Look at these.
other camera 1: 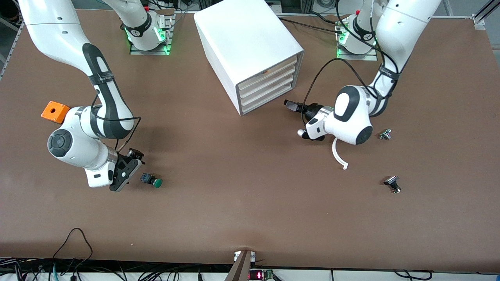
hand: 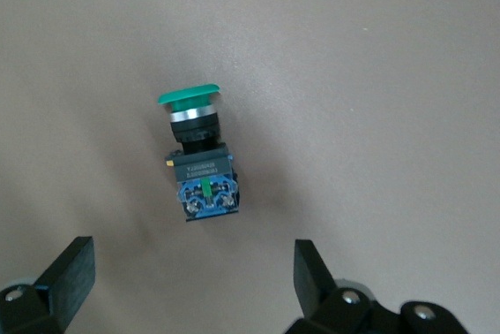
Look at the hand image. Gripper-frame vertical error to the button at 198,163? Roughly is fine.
33 mm up
